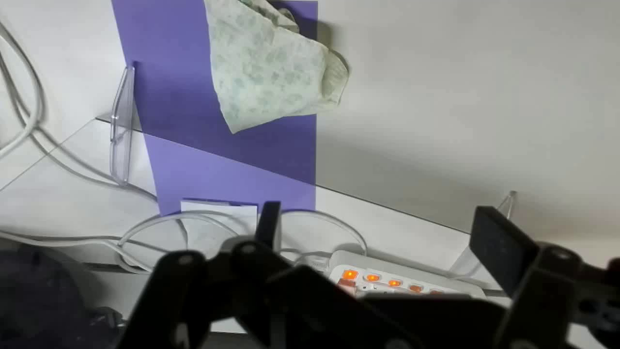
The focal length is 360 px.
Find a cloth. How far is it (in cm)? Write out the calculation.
Location: (278, 74)
Edges: (211, 68), (318, 42)
Apparent size = √((318 − 211)² + (68 − 42)²) = 110 px
True size ≈ 13.9 cm
Depth = focal length × true size / apparent size = 360 × 13.9 / 110 = 45.5 cm
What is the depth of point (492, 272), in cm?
14.3
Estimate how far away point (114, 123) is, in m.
0.506
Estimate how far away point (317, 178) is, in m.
0.573
